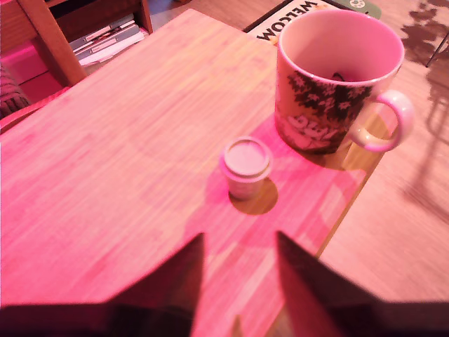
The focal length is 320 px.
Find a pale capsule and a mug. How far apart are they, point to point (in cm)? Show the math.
Pale capsule: pixel (246, 166), depth ~ 20.9 cm
Mug: pixel (330, 85), depth ~ 19.5 cm
Offset across the image ~ 7.1 cm
Depth offset = 20.9 - 19.5 = 1.4 cm
Total distance = sqrt(offset across the image**2 + depth offset**2) = sqrt(7.1**2 + 1.4**2) = 7.2 cm
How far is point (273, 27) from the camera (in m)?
1.531
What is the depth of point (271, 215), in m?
0.234
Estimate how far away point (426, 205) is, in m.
1.043
